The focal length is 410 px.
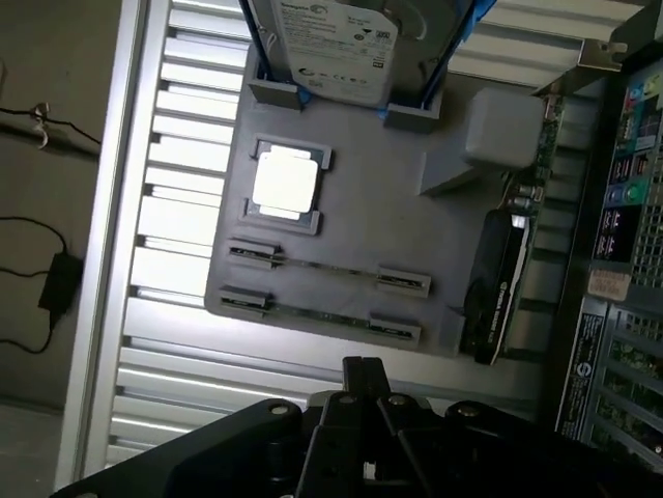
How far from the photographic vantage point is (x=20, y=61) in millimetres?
1173

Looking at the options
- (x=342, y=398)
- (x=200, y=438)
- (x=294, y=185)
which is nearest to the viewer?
(x=200, y=438)

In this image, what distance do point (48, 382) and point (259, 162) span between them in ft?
4.18

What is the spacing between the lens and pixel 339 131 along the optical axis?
0.30 m

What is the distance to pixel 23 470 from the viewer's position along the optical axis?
0.93 metres

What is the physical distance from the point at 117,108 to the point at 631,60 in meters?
0.37

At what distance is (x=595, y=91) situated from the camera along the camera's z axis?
0.30 metres

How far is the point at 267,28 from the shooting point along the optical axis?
21.1 cm

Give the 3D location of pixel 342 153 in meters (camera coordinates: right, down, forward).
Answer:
(0.009, -0.074, 0.300)

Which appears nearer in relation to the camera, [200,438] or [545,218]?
[200,438]

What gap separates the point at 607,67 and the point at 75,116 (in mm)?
1350

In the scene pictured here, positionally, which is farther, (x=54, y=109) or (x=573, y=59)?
(x=54, y=109)

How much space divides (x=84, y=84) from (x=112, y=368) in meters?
1.16

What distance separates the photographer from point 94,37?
1.16 metres

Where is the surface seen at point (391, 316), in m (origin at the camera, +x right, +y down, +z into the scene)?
(0.045, 0.047, 0.304)

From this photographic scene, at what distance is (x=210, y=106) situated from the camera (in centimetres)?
31.0

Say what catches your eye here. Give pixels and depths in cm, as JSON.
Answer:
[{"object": "square processor chip", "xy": [285, 182], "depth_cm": 28.8}, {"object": "ram", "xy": [326, 267], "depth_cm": 30.2}]

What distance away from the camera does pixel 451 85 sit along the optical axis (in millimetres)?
300
